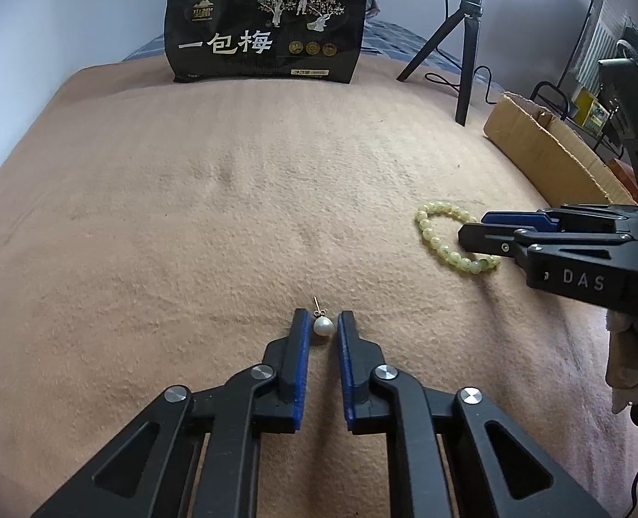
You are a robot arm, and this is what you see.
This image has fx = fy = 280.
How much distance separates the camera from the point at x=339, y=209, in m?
0.166 metres.
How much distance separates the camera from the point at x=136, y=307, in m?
0.114 metres.
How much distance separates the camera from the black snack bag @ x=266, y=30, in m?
0.234 metres.
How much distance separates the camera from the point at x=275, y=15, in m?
0.221 metres.
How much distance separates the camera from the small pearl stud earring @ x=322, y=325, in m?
0.120 metres.
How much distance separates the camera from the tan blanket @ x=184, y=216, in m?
0.148 metres.
